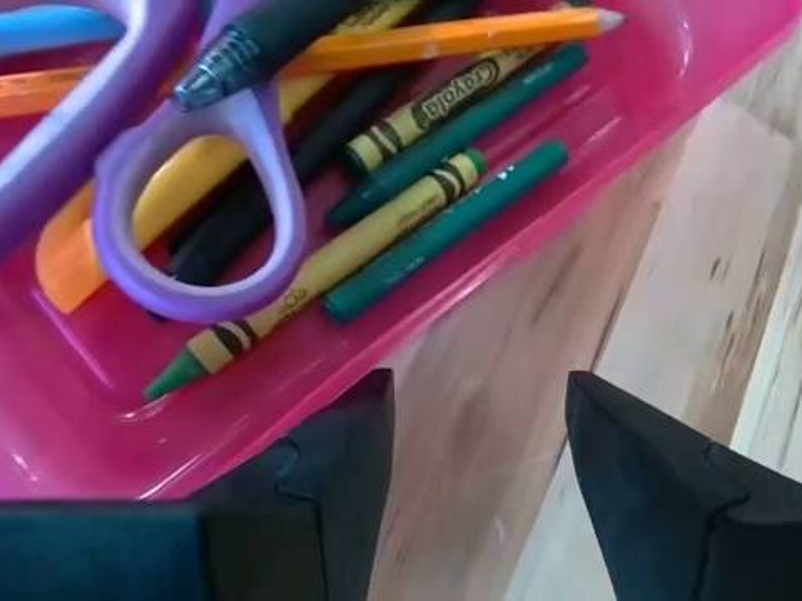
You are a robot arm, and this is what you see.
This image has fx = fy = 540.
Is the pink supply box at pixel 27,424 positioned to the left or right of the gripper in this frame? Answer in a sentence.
To line up with the pink supply box at pixel 27,424, the gripper must shift left.
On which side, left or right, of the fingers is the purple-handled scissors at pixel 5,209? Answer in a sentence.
With respect to the fingers, the purple-handled scissors at pixel 5,209 are located on the left.
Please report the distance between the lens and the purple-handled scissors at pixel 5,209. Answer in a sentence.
The camera's distance to the purple-handled scissors at pixel 5,209 comes out to 7.9 centimetres.
